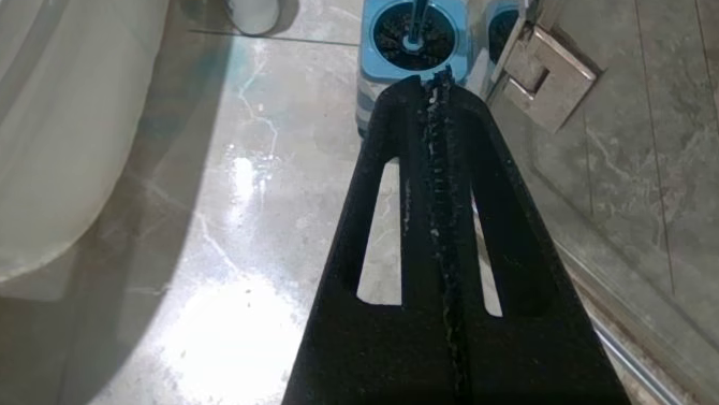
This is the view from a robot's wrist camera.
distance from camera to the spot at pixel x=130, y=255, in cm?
74cm, roughly.
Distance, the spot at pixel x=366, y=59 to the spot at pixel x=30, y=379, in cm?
45cm or so.
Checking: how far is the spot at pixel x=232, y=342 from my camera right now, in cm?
About 72cm.
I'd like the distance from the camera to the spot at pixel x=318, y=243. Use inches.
It's roughly 29in from the lens.
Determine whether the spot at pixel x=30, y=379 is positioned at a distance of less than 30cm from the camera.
No.
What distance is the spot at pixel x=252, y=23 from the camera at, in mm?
Around 805mm.
